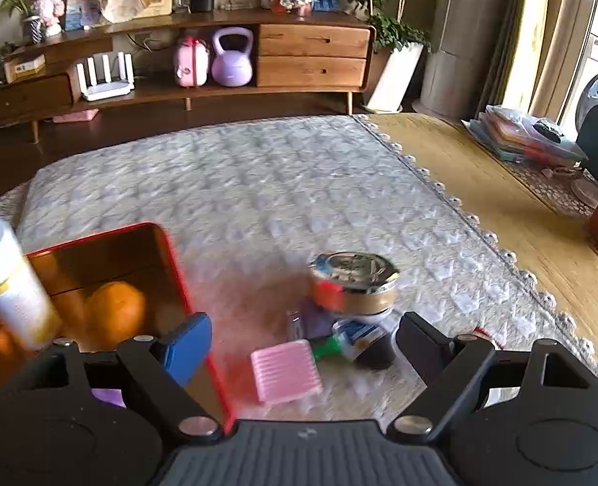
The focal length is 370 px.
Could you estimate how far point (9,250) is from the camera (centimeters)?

18.4

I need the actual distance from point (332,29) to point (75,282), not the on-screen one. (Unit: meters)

1.486

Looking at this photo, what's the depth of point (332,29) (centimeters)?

137.2

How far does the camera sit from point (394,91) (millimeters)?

1691

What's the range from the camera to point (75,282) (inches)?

10.8

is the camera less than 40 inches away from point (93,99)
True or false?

False.

